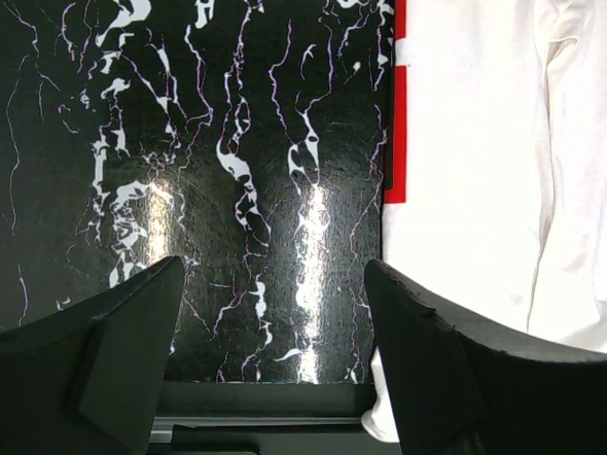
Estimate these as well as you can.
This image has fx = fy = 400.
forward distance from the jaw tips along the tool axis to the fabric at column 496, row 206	0.138 m
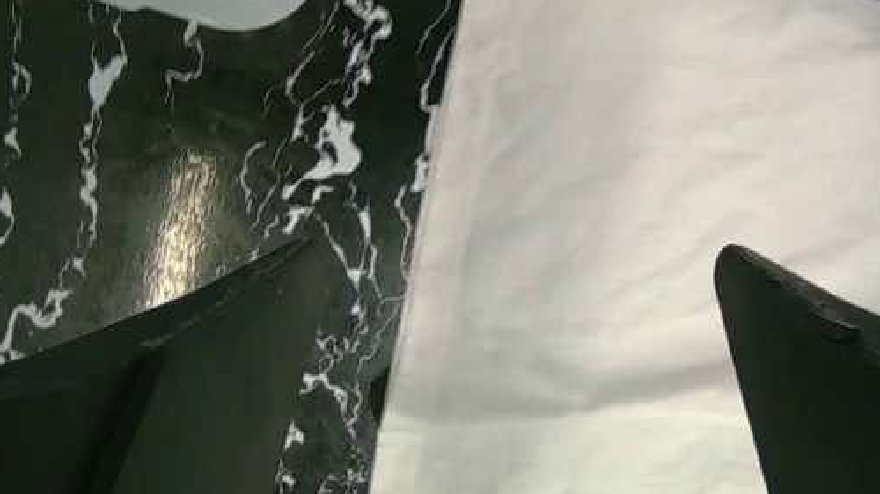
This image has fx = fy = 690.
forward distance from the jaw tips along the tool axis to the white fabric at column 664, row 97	0.250 m
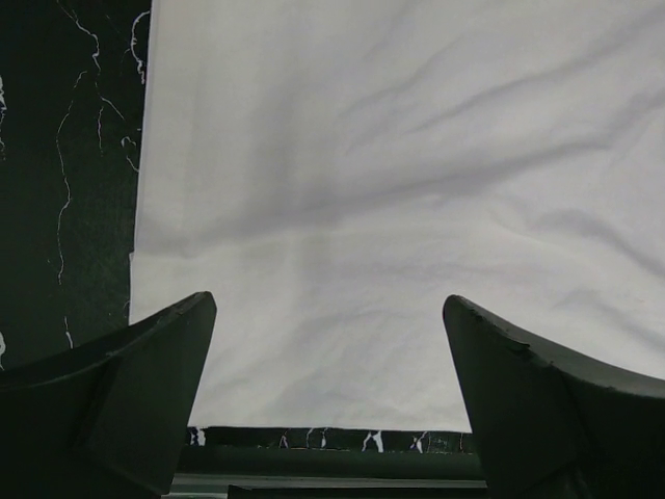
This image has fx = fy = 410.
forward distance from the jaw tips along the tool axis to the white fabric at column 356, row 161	0.139 m
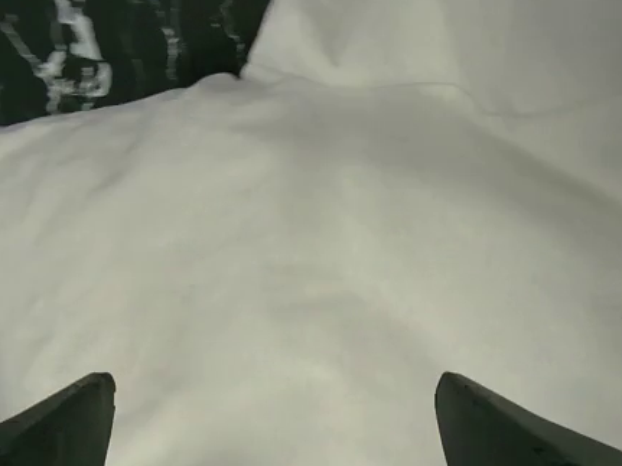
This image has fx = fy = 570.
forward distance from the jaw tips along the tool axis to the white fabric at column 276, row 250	0.174 m
